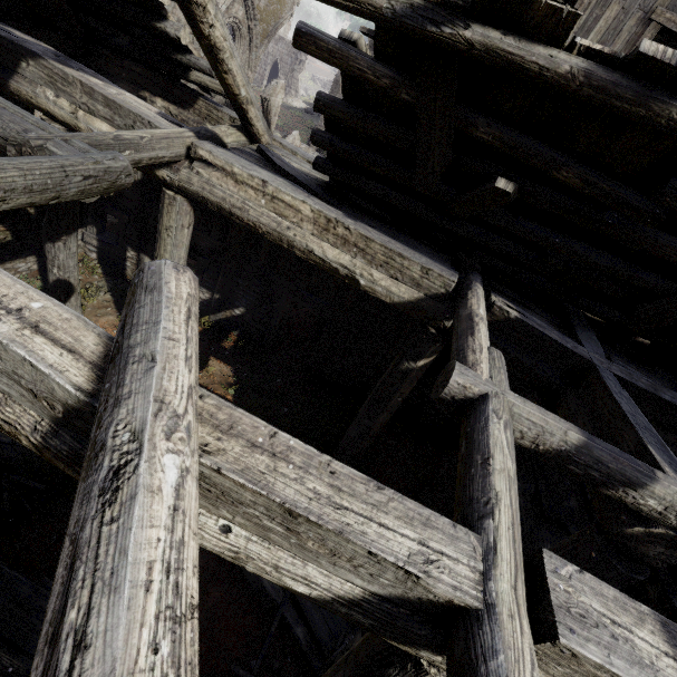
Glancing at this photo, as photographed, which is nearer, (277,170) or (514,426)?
(514,426)

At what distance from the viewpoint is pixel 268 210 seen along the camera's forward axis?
532cm

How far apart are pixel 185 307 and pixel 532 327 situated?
4678 millimetres

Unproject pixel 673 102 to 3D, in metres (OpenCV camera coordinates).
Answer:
(2.40, -1.69, 2.57)

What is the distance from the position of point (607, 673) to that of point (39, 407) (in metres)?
3.31

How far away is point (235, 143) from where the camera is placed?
639cm

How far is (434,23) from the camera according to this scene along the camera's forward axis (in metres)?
2.82

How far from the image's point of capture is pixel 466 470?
2615mm

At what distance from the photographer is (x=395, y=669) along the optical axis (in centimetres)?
248

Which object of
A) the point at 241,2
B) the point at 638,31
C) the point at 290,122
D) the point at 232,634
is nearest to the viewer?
the point at 232,634

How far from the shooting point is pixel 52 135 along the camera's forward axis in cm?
359

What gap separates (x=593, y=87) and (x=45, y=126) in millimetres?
5118

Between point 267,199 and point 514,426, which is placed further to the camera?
point 267,199

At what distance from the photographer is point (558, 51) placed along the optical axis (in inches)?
105

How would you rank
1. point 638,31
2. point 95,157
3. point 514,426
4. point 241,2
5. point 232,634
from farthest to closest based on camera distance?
point 241,2 → point 638,31 → point 232,634 → point 95,157 → point 514,426

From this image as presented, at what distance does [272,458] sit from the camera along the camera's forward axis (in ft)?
6.44

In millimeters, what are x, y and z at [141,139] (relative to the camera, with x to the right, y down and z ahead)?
(-2529, -2547, 4517)

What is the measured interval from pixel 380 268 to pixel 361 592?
4088 mm

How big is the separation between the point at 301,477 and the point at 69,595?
3.55 feet

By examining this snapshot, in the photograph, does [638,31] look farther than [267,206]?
Yes

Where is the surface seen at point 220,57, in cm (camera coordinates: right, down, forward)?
(-158, -376, 471)

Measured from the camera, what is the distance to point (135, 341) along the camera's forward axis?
178cm

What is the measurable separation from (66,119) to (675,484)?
29.3ft
